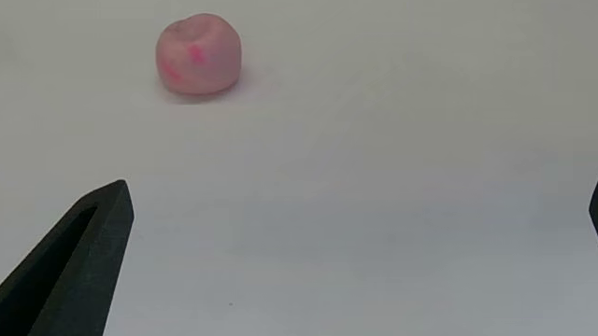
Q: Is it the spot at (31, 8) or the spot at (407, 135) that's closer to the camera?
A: The spot at (407, 135).
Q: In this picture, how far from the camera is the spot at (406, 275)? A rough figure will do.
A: About 32 cm.
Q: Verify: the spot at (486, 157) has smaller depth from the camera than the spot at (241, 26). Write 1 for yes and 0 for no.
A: 1
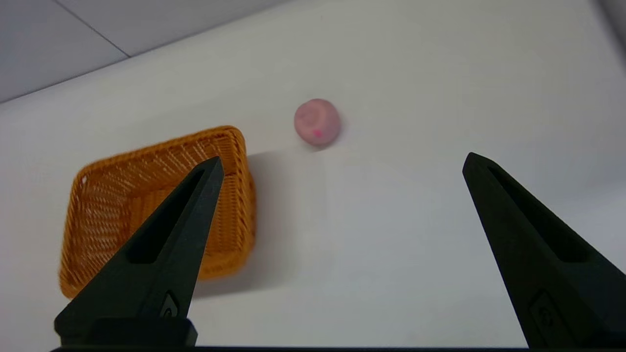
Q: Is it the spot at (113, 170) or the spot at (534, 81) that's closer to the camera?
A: The spot at (534, 81).
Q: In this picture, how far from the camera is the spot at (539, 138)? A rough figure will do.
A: About 38 cm.
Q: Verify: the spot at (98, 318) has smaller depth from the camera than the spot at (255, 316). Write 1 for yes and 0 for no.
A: 1
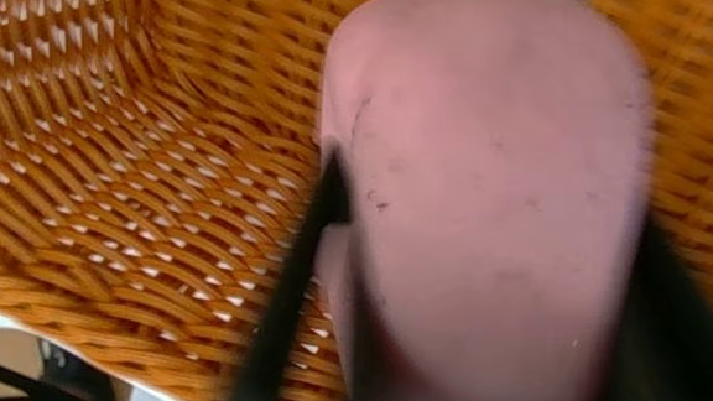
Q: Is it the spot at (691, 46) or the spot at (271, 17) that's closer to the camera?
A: The spot at (691, 46).
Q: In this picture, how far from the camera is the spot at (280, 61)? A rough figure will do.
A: About 27 cm.
